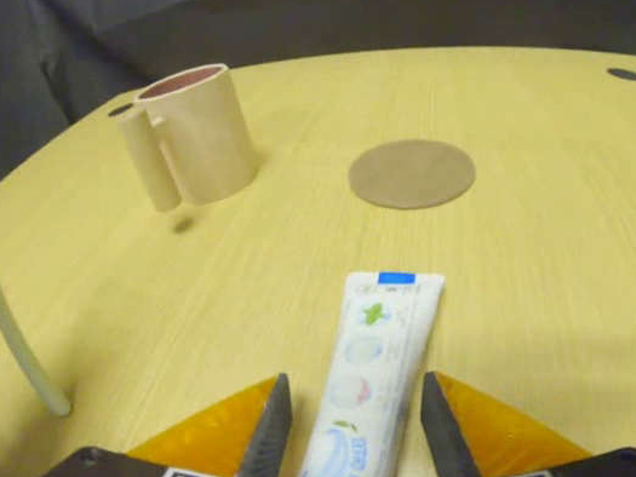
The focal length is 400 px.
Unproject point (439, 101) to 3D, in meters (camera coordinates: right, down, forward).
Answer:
(0.123, -0.162, 0.367)

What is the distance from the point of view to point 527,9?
0.440 metres

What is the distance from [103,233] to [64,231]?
6.6 centimetres

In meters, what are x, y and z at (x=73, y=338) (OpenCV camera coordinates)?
(-0.161, 0.074, 0.208)

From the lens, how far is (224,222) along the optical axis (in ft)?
0.892

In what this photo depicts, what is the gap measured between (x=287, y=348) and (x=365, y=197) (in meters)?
0.128

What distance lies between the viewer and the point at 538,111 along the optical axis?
311mm

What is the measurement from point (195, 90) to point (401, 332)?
0.717ft

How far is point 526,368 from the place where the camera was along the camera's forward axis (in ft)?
0.448

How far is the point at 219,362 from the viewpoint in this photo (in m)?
0.177

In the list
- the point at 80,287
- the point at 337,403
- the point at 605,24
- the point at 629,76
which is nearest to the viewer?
the point at 337,403

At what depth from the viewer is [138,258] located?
260 mm

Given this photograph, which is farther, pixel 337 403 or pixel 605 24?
pixel 605 24

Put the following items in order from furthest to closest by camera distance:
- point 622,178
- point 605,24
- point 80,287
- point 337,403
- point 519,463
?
point 605,24
point 80,287
point 622,178
point 337,403
point 519,463

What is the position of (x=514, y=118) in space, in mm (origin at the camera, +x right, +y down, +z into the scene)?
(178, -125, 308)

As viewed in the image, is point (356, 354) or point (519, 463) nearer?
point (519, 463)

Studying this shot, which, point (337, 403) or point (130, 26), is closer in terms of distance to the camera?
point (337, 403)

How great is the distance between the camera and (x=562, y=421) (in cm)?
11.2

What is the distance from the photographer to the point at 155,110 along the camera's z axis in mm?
243

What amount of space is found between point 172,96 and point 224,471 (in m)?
0.249

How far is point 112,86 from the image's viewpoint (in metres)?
0.764

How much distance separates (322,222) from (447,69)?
0.357 meters

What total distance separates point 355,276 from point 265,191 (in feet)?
0.424
